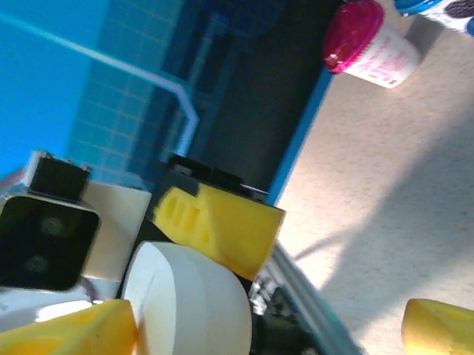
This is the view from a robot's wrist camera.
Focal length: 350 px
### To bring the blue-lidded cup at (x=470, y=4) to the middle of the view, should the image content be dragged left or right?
left

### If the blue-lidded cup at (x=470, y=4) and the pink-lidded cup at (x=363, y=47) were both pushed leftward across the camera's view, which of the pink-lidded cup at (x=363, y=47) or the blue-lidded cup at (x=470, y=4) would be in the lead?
the pink-lidded cup

